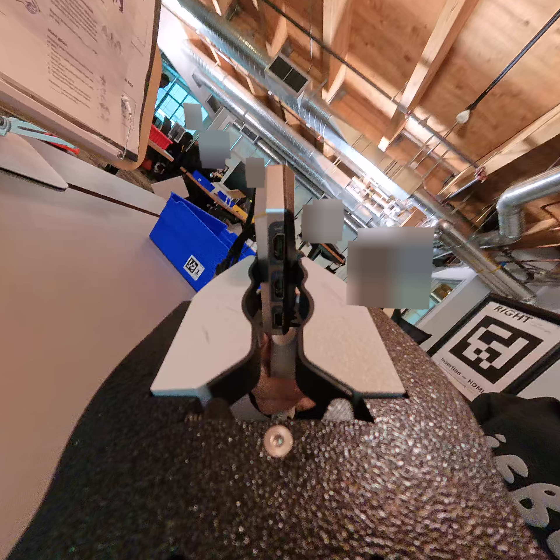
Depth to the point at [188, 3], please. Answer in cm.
377.7 centimetres
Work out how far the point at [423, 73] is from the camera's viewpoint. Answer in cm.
238.3 centimetres
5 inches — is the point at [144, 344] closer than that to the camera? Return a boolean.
true
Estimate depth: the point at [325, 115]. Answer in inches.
139.7 inches
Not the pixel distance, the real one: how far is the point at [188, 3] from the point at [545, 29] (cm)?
475.9 centimetres
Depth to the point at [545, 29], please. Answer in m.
1.760 metres
